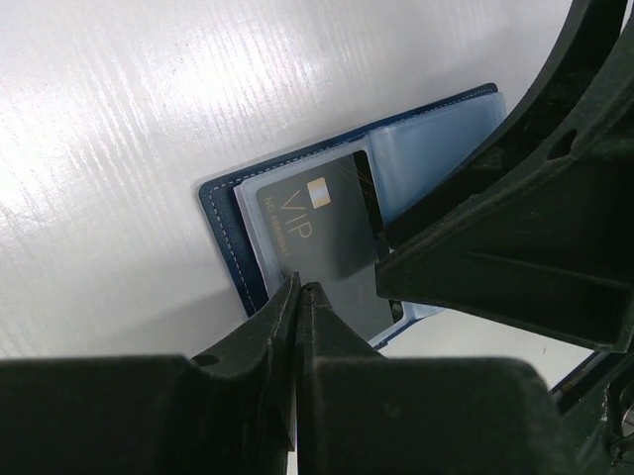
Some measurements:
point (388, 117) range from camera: 17.7 cm
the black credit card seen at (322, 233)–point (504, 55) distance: 14.2 cm
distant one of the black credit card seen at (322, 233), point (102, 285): The black credit card seen at (322, 233)
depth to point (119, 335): 14.2 cm
